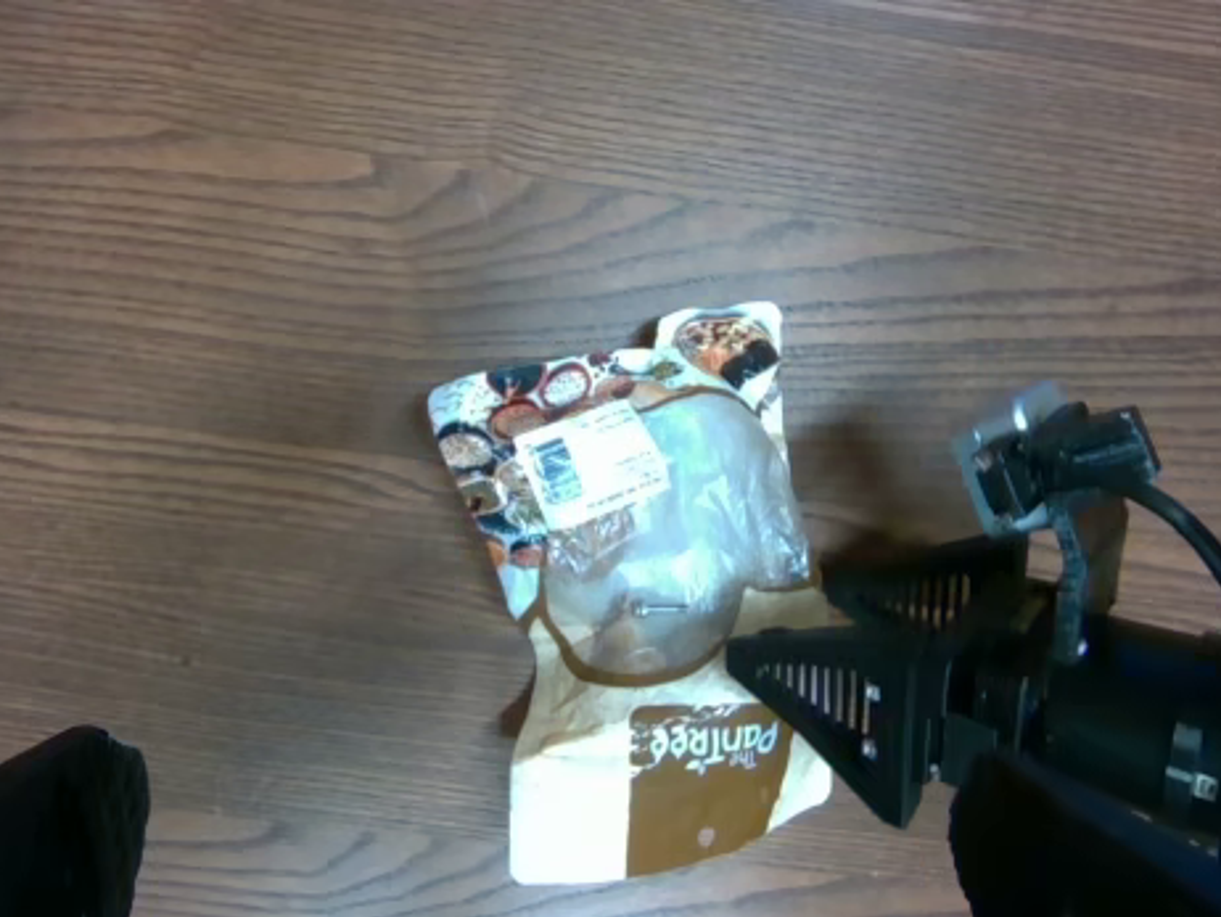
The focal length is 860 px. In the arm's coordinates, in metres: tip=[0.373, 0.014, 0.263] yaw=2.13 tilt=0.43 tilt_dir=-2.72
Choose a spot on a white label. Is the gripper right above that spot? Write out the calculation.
White label: pixel (588, 463)
Where the gripper would land: (501, 544)
Offset right in the picture ≈ 0.032 m
Offset up in the picture ≈ 0.032 m
Picture right, in the arm's axes = (cos(yaw), sin(yaw)) = (cos(2.13), sin(2.13)) = (-0.531, 0.848)
Picture up, in the arm's axes = (-sin(yaw), cos(yaw)) = (-0.848, -0.531)
Move = offset right × picture right + offset up × picture up = 0.032 × (-0.531, 0.848) + 0.032 × (-0.848, -0.531) = (-0.044, 0.010) m
Target = tip + move = (0.373, 0.014) + (-0.044, 0.010) = (0.329, 0.024) m
Length of the move = √((-0.044)² + 0.010²) = 0.045 m
Lined up (within 0.02 m)? 0.045 ≥ 0.02, so no
